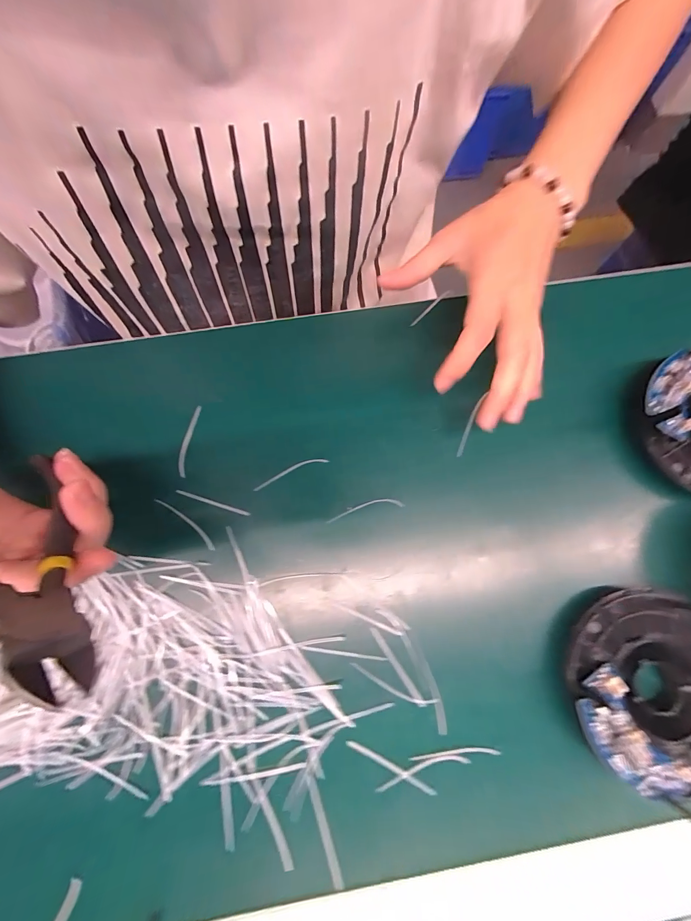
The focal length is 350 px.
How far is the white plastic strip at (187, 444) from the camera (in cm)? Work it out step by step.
Edge pixels: (197, 405), (180, 477)
Real span ≈ 5.1 cm
Apparent span = sqrt((197 - 180)^2 + (477 - 405)^2) = 74 px
Distance from the camera = focal length * real span / apparent span = 350 * 5.1 / 74 = 24.1 cm
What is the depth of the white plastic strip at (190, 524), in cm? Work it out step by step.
Edge pixels: (157, 499), (214, 550)
Real span ≈ 5.0 cm
Apparent span = sqrt((214 - 157)^2 + (550 - 499)^2) = 76 px
Distance from the camera = focal length * real span / apparent span = 350 * 5.0 / 76 = 23.0 cm
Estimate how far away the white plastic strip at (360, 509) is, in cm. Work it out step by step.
Edge pixels: (327, 521), (404, 504)
Real span ≈ 5.2 cm
Apparent span = sqrt((404 - 327)^2 + (521 - 504)^2) = 79 px
Distance from the camera = focal length * real span / apparent span = 350 * 5.2 / 79 = 23.0 cm
